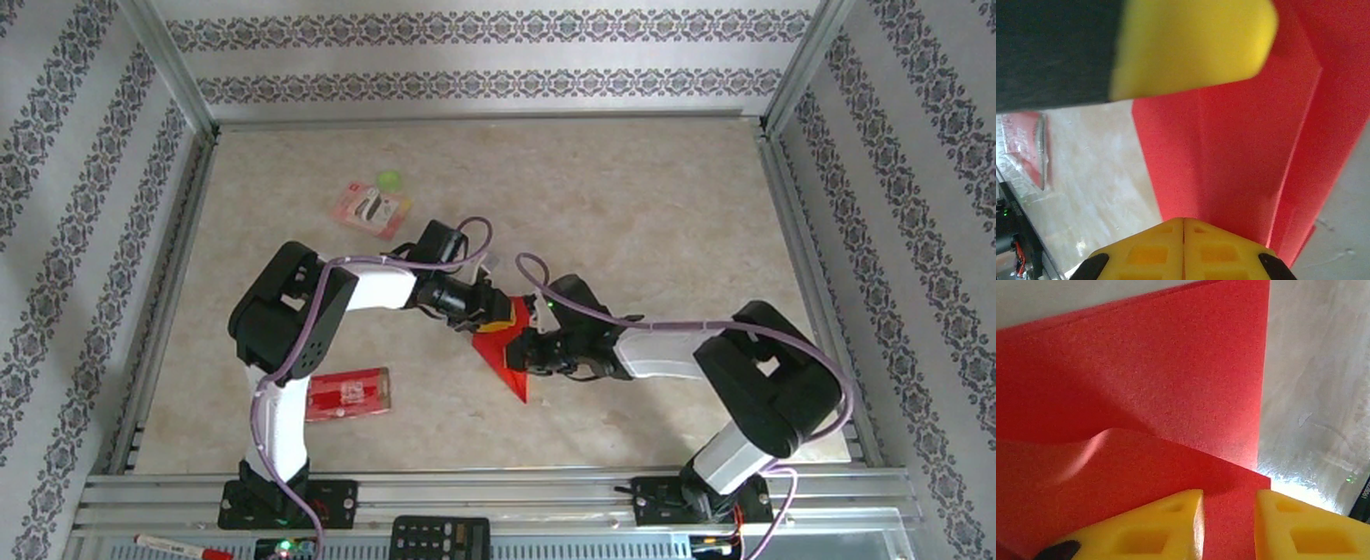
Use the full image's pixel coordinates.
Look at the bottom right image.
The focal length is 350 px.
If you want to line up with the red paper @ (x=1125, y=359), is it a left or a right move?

left

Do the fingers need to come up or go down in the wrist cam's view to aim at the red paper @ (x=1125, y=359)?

up

